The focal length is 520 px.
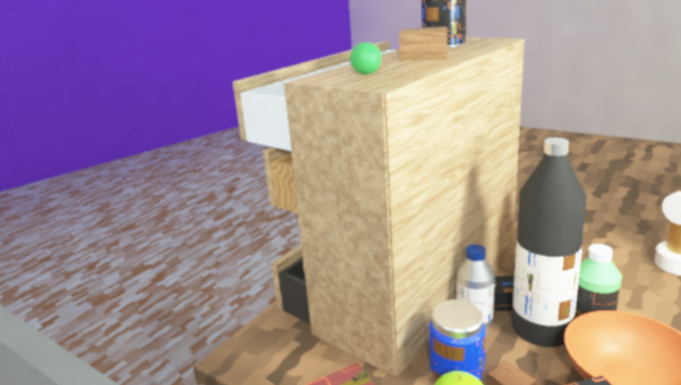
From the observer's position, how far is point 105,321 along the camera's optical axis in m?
2.05

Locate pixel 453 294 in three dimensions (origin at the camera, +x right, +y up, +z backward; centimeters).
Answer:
(18.4, -16.5, -85.9)

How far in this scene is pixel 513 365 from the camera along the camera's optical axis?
0.74 m

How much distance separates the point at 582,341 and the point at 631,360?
68mm

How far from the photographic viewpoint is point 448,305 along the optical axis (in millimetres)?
744

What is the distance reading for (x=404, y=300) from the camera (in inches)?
28.79

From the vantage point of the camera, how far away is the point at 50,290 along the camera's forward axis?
7.513ft

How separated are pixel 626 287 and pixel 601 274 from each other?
0.609ft

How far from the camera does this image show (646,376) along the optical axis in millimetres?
725

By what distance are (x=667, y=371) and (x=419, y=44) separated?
56.5 centimetres

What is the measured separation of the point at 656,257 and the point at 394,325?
0.56 meters

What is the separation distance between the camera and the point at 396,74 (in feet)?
2.26

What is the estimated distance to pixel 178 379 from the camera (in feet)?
5.70

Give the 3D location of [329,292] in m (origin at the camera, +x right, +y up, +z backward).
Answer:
(-0.017, -0.150, -0.791)
